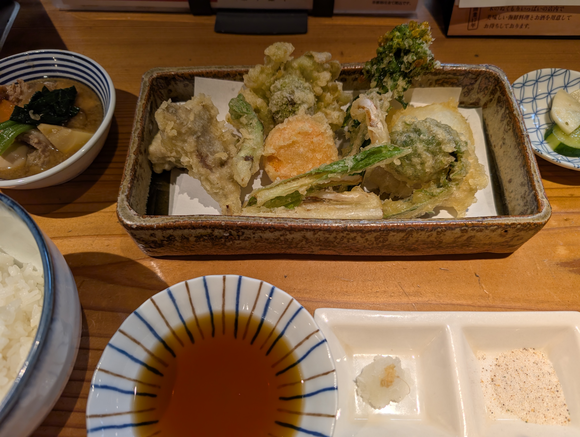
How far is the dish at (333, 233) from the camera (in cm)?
26.0
